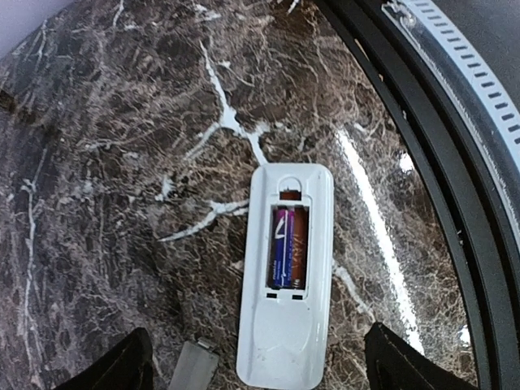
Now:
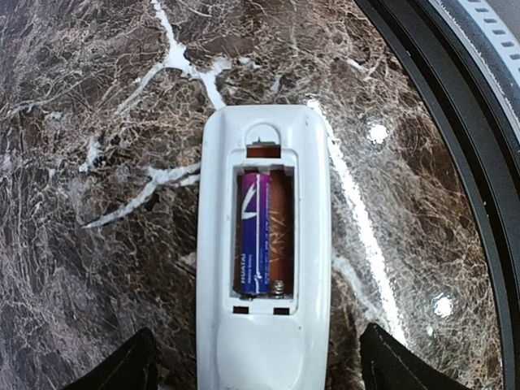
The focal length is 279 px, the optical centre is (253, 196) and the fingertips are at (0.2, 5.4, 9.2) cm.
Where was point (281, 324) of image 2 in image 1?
[296, 305]
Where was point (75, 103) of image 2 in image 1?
[150, 147]
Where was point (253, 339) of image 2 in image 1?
[278, 315]
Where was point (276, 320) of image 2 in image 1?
[293, 302]
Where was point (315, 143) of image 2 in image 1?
[324, 191]
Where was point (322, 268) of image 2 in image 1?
[325, 271]
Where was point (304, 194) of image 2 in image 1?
[315, 224]
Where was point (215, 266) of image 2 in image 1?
[256, 268]
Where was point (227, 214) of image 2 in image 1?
[266, 235]
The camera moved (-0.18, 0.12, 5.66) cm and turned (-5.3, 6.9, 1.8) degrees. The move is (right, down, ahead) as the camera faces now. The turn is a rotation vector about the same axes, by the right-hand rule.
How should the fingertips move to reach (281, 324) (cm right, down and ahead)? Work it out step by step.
Same point in image 1: (296, 305)
Lens distortion: large, but it has little effect on this depth
Corrected for the turn = (296, 305) rotated by (5.3, -6.9, -1.8) degrees = (264, 274)
Disparity in y = 274 − 324 = -50 px
Pixels from centre = 274 − 196 = 78 px
Depth = (focal length × move down − pixels from centre × move ahead) ÷ disparity = (279 × 0.12 − 78 × 5.66) ÷ (-50) = (33.48 − 441.48) ÷ (-50) = -408 ÷ (-50) = 8.2 cm
Right of the camera ≈ 0.9 cm
Down from the camera ≈ 4.1 cm
From the fingertips = (right, down, depth) − fingertips = (0.9, 4.1, 8.2) − (0.2, 5.4, 9.2) = (0.7, -1.3, -1.0) cm
Between the fingers? maybe
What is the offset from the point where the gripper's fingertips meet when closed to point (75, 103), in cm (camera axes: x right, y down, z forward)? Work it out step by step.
Same point in image 1: (150, 147)
Lens distortion: too large to triangulate
Depth ≈ 13.5 cm
Right of the camera ≈ -10.4 cm
Down from the camera ≈ -5.4 cm
From the fingertips = (right, down, depth) − fingertips = (-10.4, -5.4, 13.5) − (0.2, 5.4, 9.2) = (-10.6, -10.8, 4.3) cm
Between the fingers? no
